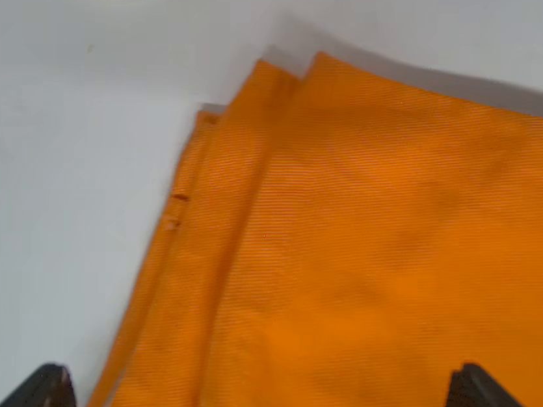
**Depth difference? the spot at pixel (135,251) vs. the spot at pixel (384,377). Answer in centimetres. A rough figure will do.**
4 centimeters, approximately.

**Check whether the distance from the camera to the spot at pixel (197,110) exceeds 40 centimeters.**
no

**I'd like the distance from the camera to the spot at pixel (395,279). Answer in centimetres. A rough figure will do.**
The depth is 21 centimeters.

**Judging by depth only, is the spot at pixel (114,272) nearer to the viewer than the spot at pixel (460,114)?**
no

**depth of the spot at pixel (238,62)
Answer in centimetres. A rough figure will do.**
Close to 25 centimeters.

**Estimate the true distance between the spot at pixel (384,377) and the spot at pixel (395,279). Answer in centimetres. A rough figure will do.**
Close to 4 centimeters.

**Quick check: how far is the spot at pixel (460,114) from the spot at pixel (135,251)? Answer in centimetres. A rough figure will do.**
Straight line: 19 centimeters.

